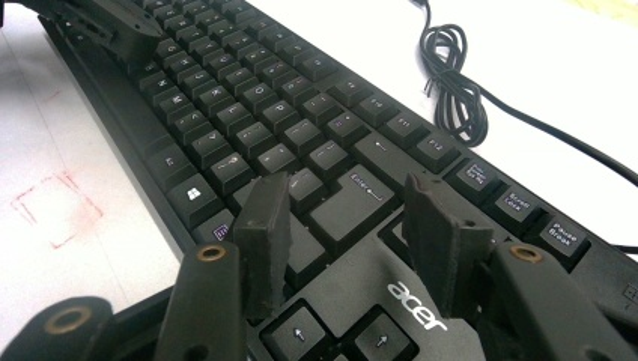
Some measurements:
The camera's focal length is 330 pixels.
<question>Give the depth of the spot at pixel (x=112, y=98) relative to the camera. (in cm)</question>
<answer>18.0</answer>
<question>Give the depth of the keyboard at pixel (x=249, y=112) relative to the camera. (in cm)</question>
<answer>17.5</answer>
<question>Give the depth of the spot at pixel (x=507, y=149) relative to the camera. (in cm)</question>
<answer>18.0</answer>
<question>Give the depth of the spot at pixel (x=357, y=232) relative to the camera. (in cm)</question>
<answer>12.9</answer>
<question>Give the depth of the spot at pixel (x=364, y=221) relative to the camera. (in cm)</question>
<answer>13.0</answer>
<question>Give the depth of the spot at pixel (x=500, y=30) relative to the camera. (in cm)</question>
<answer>25.6</answer>
